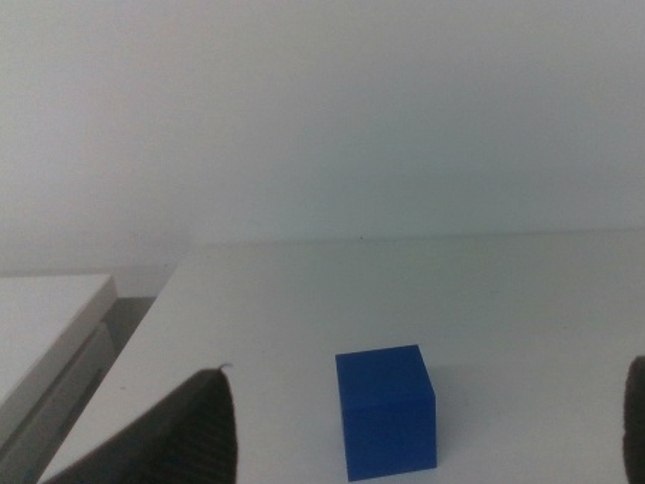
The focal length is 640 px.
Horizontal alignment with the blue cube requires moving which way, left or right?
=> Left.
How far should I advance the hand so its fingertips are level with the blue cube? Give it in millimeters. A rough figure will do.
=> About 200 millimetres.
